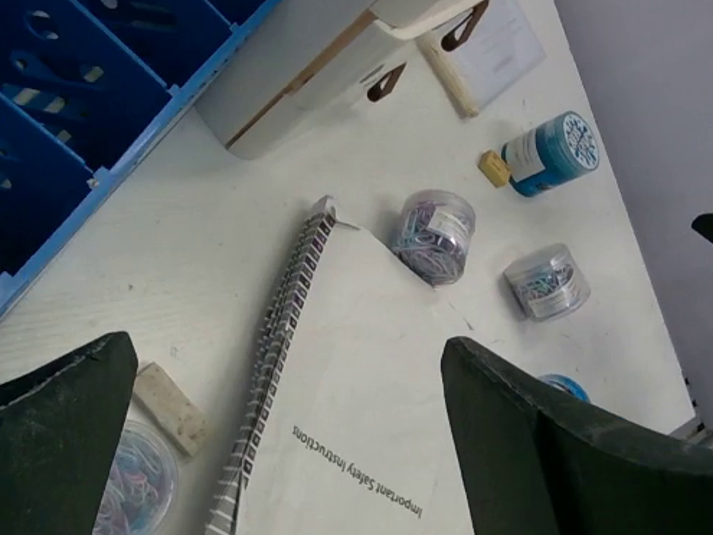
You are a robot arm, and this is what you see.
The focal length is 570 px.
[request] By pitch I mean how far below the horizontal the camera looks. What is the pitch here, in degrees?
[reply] 46
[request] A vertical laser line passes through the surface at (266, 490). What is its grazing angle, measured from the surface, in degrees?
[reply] 62
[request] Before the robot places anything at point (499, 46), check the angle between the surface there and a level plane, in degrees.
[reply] 1
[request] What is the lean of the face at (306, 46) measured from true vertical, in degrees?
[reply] 1
